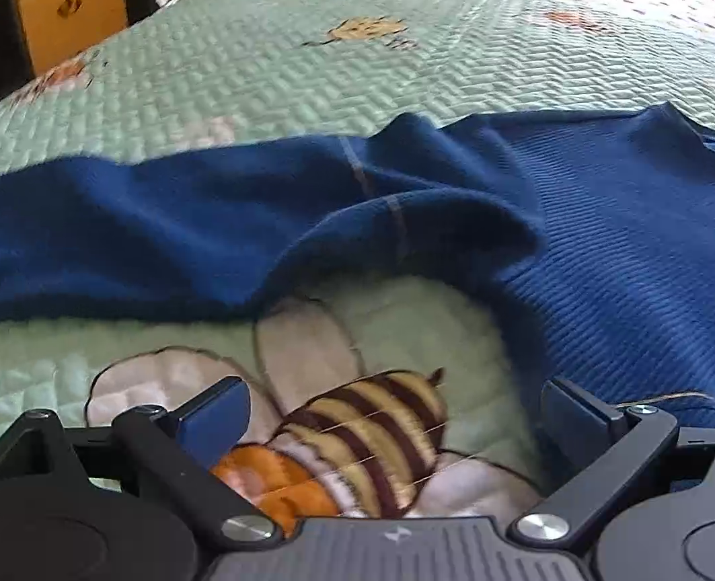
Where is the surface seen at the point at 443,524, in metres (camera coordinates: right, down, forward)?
(0.011, 0.032, 0.063)

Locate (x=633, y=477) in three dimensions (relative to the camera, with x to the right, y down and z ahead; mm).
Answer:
(46, 32, 72)

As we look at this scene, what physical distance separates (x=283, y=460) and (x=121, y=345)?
88 mm

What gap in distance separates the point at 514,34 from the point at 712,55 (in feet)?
1.156

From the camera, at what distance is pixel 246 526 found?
6.4 centimetres

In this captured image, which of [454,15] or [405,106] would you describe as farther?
[454,15]

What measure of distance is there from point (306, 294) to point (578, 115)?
250 mm

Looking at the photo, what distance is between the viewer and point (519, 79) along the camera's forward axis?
15.71 inches

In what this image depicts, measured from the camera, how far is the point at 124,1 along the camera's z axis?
45.17 inches

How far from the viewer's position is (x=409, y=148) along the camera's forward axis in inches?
11.51

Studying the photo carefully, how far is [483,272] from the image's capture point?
209 millimetres

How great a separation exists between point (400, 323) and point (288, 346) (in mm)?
46

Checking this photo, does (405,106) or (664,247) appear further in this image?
(405,106)

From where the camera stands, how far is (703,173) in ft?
0.920

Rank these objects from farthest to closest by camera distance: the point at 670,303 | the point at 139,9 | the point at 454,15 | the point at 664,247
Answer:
1. the point at 139,9
2. the point at 454,15
3. the point at 664,247
4. the point at 670,303

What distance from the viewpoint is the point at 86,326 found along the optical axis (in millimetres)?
202

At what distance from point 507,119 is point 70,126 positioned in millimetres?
341

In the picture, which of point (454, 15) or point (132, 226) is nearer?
point (132, 226)

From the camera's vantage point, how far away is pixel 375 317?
0.683 feet

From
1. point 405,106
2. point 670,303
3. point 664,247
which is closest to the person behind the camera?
point 670,303

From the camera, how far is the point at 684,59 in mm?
511

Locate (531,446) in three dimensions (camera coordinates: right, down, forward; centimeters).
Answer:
(5.9, 5.5, 16.2)

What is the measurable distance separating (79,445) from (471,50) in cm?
47.7
